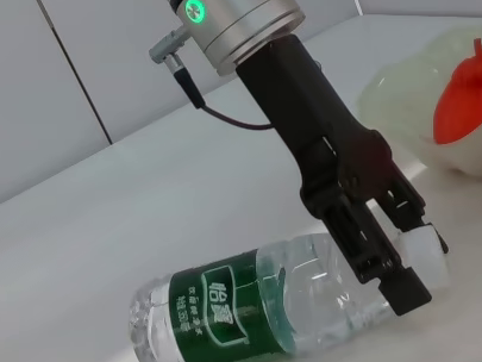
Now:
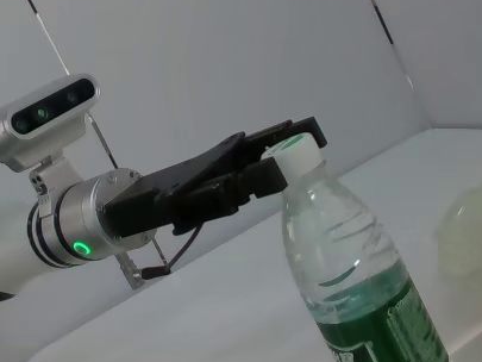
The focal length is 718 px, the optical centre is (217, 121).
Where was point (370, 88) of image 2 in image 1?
out of view
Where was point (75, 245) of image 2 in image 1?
moved
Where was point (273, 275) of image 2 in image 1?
[209, 143]
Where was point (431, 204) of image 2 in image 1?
[356, 80]
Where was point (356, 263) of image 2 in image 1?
hidden
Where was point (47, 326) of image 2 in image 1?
out of view
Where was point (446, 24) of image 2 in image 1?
out of view
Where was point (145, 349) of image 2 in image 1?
[90, 206]
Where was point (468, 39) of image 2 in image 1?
out of view
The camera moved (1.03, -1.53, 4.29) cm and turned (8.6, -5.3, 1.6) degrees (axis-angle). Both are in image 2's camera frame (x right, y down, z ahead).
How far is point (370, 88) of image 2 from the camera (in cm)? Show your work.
Same point in image 1: out of view, so can't triangulate
Depth ≈ 97.4 cm
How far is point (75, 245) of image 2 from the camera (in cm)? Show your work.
Same point in image 1: it moved, so can't triangulate
Depth ≈ 48.7 cm
